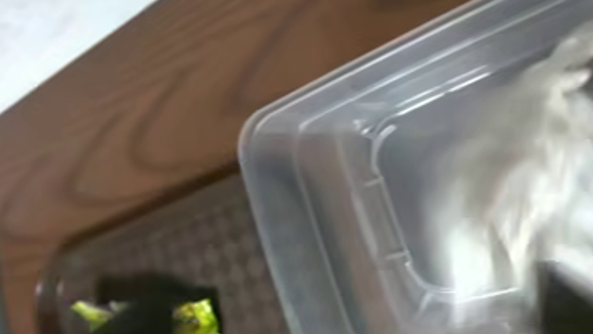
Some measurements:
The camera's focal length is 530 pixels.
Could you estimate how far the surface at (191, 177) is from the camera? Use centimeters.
~41.0 centimeters
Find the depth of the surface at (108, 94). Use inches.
~18.0 inches
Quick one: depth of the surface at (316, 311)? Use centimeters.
~24.3 centimeters
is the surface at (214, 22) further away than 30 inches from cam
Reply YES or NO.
NO
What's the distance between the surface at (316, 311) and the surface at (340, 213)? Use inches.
~4.2 inches
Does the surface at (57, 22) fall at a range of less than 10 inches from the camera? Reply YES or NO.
NO
